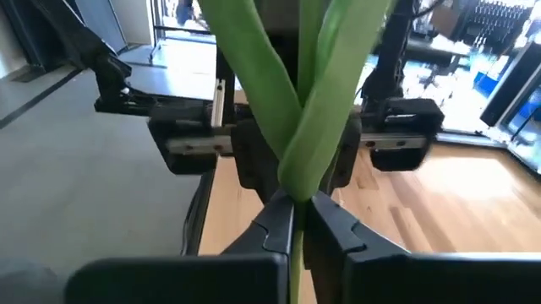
In this picture, how far from the camera is point (255, 160)?
1. 166 millimetres
2. 355 millimetres
1. 166 millimetres
Tell me whether point (183, 251) is closer to the camera than point (201, 75).
1. Yes
2. No
1. Yes
Of the two, point (521, 116) and point (320, 165), which one is farther back?
1. point (521, 116)
2. point (320, 165)
1. point (521, 116)
What's the depth of point (444, 26) in this frame?
1. 4168 millimetres
2. 8281 millimetres
3. 2098 millimetres
3. 2098 millimetres
